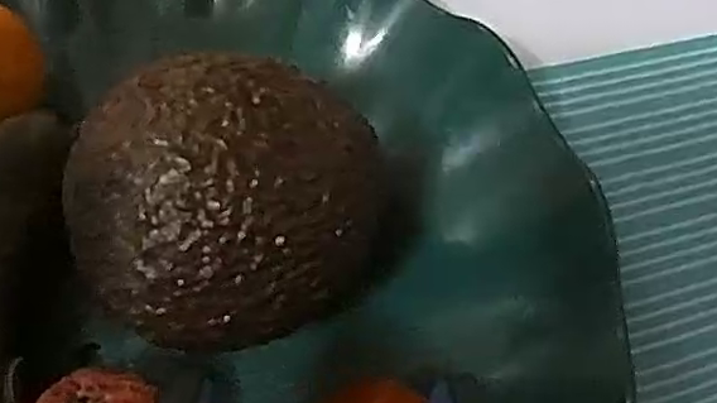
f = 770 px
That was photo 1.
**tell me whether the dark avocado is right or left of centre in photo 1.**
Left.

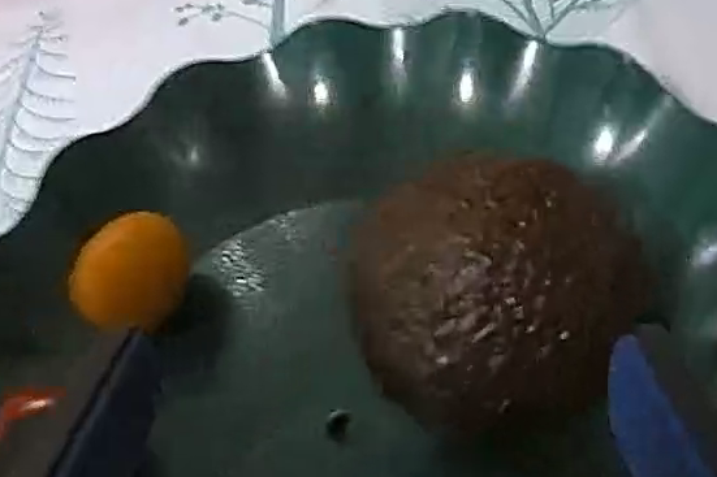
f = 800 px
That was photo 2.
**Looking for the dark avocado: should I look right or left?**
Right.

